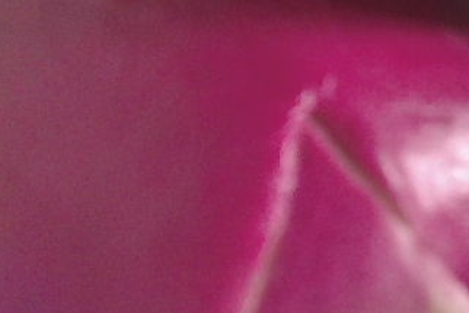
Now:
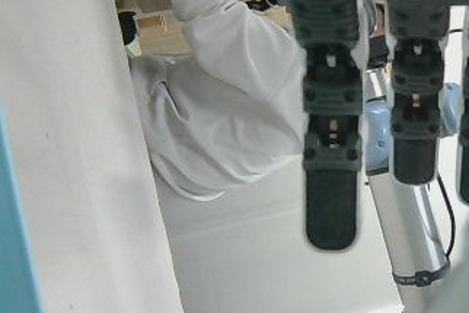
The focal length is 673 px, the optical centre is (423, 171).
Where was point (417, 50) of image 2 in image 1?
moved
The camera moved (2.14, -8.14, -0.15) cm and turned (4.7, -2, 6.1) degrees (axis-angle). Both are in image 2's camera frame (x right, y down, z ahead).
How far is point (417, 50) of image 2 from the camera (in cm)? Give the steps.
Same point in image 1: it moved, so can't triangulate
Depth: about 19.4 cm
